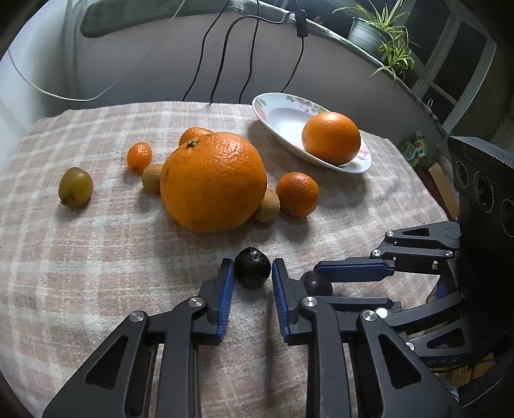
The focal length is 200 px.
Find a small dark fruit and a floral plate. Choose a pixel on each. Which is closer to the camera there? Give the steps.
Small dark fruit: at (251, 272), depth ≈ 11.4 cm
Floral plate: at (279, 113), depth ≈ 26.1 cm
Comparison: 11.4 < 26.1
Answer: small dark fruit
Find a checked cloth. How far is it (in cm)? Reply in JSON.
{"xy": [96, 257], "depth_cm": 10.2}
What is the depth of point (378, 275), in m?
0.114
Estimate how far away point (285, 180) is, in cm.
15.6
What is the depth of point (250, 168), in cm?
11.3
